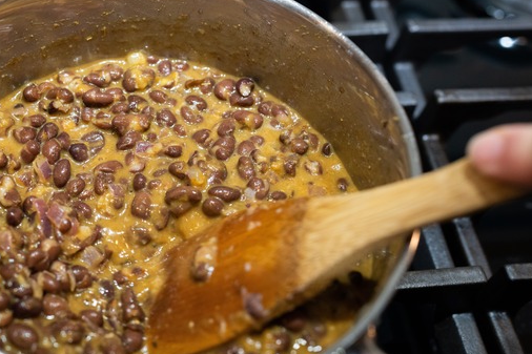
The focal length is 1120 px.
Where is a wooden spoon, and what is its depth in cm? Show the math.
Location: (294, 253)
Edges: (149, 316), (515, 187)
Size in pixels = √((515 − 149)² + (316 − 187)²) = 388 px
Physical size ≈ 14.1 cm
Distance from the camera = focal length × physical size / size in pixels = 1120 × 14.1 / 388 = 40.7 cm
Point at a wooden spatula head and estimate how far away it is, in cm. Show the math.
Location: (230, 278)
Edges: (150, 348), (306, 205)
Size in pixels = √((306 − 150)² + (348 − 205)²) = 212 px
Physical size ≈ 7.8 cm
Distance from the camera = focal length × physical size / size in pixels = 1120 × 7.8 / 212 = 41.2 cm
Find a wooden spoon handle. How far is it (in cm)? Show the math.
Location: (422, 201)
Edges: (306, 217), (527, 190)
Size in pixels = √((527 − 306)² + (217 − 190)²) = 223 px
Physical size ≈ 7.4 cm
Distance from the camera = focal length × physical size / size in pixels = 1120 × 7.4 / 223 = 37.2 cm
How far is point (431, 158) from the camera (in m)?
0.501
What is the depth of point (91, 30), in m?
0.503
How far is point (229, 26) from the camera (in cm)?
49.4
